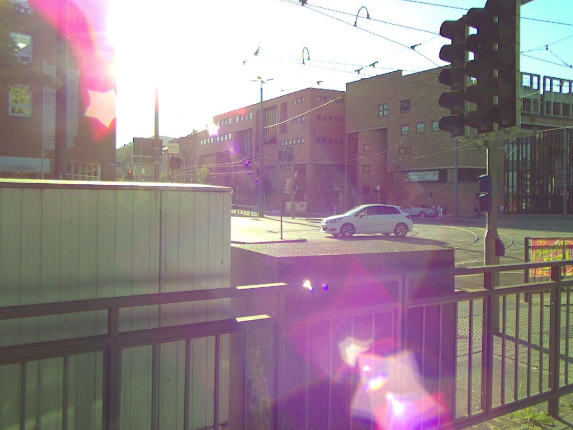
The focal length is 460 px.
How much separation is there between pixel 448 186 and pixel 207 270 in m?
59.4

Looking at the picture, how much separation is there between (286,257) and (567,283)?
632 centimetres

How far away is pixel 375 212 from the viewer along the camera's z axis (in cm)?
2122

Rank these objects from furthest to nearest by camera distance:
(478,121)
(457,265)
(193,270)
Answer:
(457,265) → (193,270) → (478,121)

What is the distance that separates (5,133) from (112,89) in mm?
6297

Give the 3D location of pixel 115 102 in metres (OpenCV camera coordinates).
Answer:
(-10.30, -6.45, 26.68)

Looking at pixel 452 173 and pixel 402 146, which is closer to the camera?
pixel 452 173

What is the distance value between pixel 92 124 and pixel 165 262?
18873 millimetres

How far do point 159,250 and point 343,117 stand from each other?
6751 cm

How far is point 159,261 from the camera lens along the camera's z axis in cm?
1116

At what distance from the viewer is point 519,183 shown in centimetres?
6633

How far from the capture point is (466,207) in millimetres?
63368

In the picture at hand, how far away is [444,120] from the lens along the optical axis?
17.7ft

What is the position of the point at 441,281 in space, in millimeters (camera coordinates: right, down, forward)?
(3038, 1242, 9136)

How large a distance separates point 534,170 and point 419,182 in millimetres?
15959

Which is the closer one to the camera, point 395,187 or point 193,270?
point 193,270

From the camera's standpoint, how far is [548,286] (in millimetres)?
8702

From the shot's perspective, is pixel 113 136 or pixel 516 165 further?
pixel 516 165

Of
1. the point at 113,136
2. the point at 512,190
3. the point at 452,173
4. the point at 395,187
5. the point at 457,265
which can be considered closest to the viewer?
the point at 457,265

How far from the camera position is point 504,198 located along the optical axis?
66.4 metres

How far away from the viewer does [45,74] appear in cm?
1275

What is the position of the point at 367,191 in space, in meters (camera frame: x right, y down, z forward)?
(13.05, -3.68, 74.37)

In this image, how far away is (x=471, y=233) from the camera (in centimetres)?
2201
